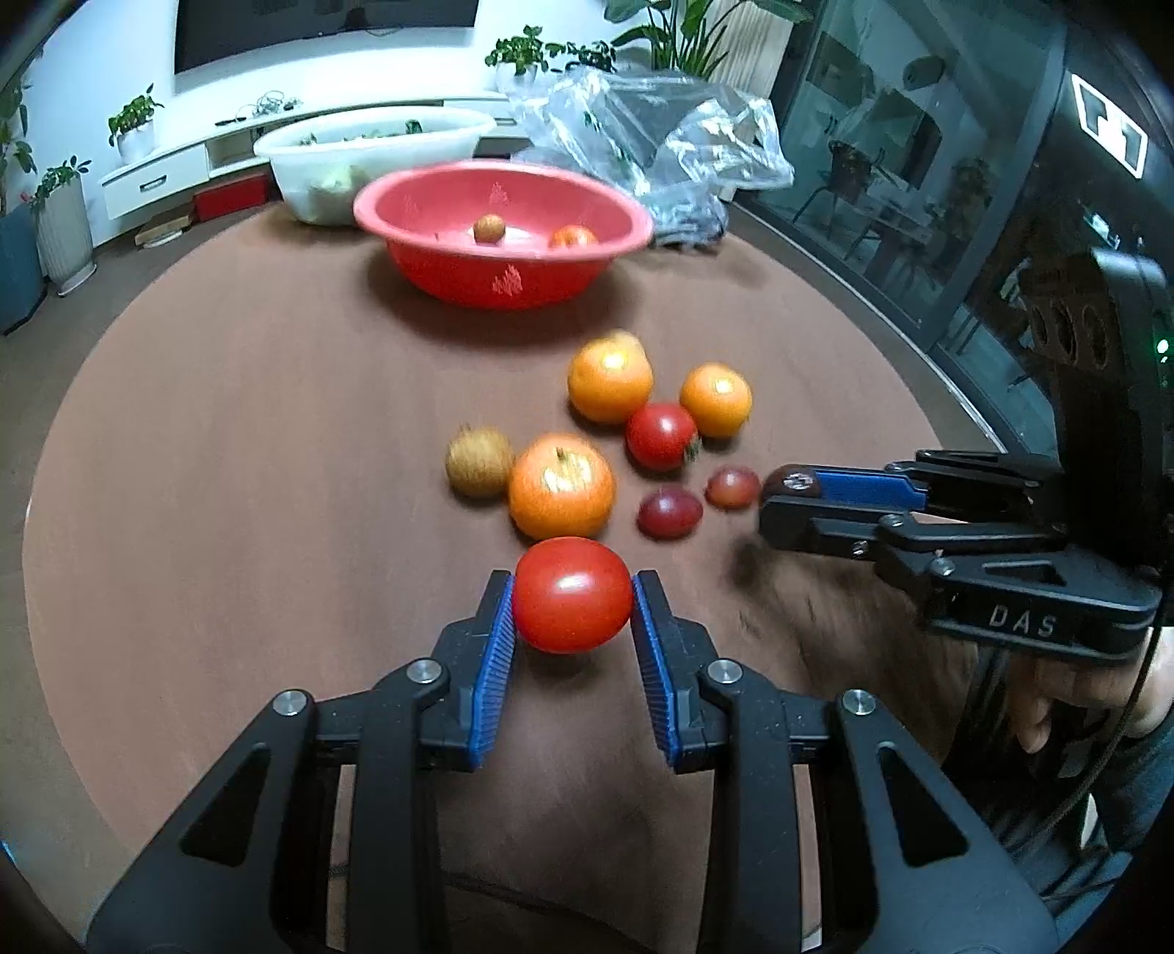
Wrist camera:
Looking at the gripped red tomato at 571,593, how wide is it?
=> 30 mm
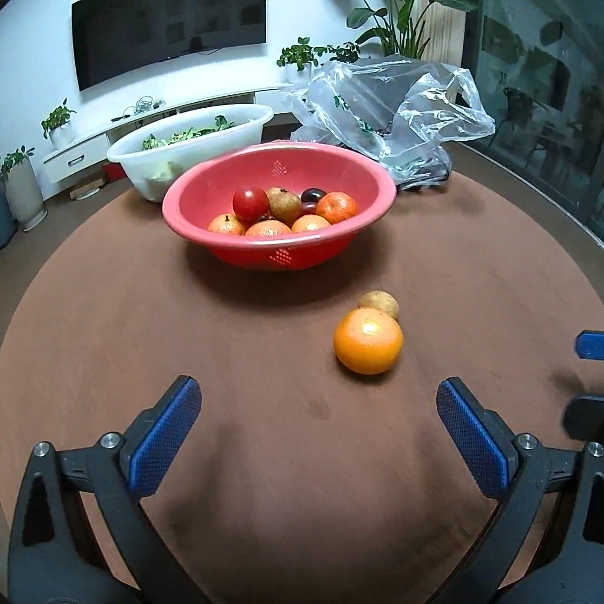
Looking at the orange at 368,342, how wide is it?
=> 38 mm
